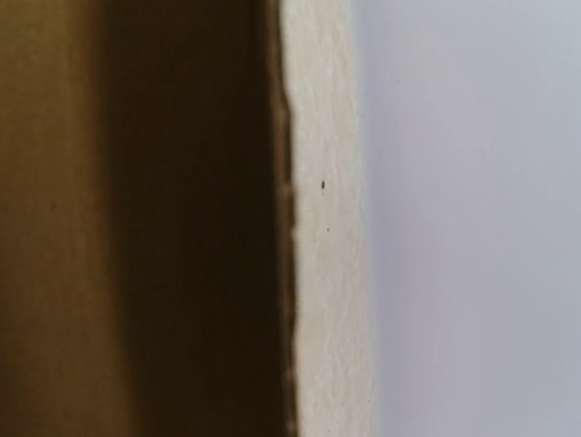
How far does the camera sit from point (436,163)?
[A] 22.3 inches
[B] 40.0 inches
A
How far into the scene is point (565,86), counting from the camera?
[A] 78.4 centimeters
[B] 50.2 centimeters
B
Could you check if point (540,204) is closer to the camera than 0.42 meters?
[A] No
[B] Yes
A
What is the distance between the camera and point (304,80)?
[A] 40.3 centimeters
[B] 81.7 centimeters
A
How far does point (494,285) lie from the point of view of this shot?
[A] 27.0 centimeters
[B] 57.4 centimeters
B
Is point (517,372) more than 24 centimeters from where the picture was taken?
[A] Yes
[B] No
A
